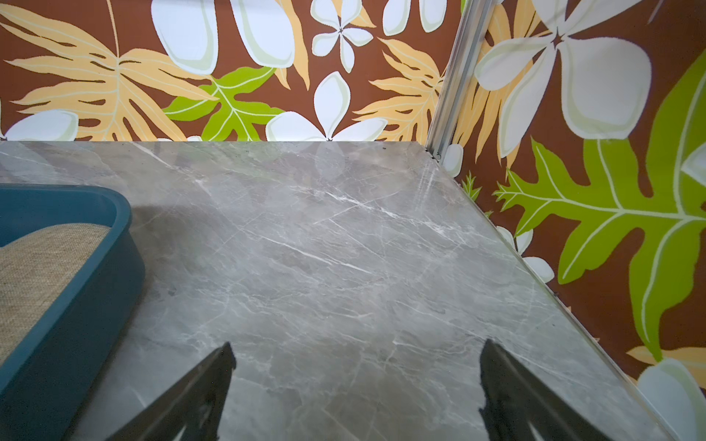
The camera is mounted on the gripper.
In terms of distance to the camera, between the spot at 482,252 and the spot at 241,61 the larger belongs to the spot at 241,61.
From where the picture was taken, the spot at 493,158 is about 40 cm away.
From where the picture was taken, the spot at 543,95 is about 31 cm away.
